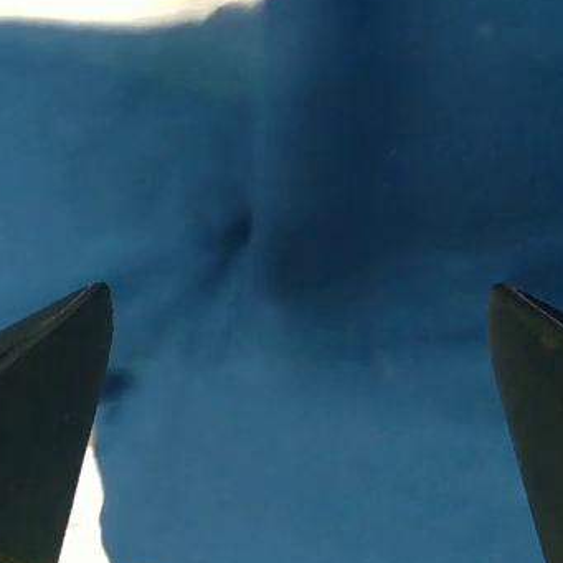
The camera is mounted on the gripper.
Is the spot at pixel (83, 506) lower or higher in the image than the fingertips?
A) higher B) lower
B)
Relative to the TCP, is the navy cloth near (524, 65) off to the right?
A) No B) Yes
B)
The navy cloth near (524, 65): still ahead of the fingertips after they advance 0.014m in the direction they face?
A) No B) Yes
B)
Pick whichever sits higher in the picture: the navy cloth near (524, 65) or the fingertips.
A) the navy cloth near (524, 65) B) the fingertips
A)
